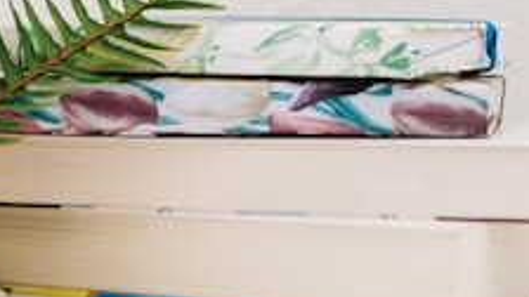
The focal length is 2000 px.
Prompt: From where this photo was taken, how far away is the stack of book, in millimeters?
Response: 623 millimetres.

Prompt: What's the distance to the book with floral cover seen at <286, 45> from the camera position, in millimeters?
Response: 626 millimetres.

